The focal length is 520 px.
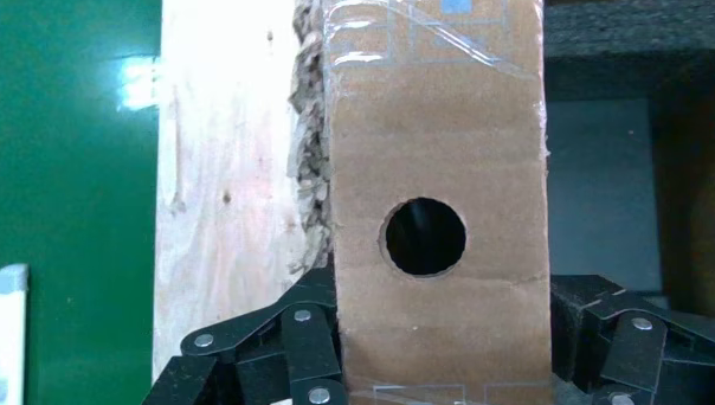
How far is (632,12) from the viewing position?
0.37 metres

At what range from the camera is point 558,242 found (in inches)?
17.13

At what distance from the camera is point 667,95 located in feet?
1.41

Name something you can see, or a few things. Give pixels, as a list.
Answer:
- box (435, 127)

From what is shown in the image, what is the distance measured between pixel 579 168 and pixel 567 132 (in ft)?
0.11

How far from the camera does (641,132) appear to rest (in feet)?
1.42

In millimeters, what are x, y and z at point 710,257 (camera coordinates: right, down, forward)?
(306, 47, 418)

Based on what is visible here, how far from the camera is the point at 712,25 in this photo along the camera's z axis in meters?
0.36

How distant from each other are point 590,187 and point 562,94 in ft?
0.28

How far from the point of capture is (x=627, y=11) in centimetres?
36.8

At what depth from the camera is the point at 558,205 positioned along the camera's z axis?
0.44m

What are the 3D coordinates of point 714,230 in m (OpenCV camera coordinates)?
(0.305, 0.023, 0.414)

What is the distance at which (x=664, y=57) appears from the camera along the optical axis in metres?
0.37
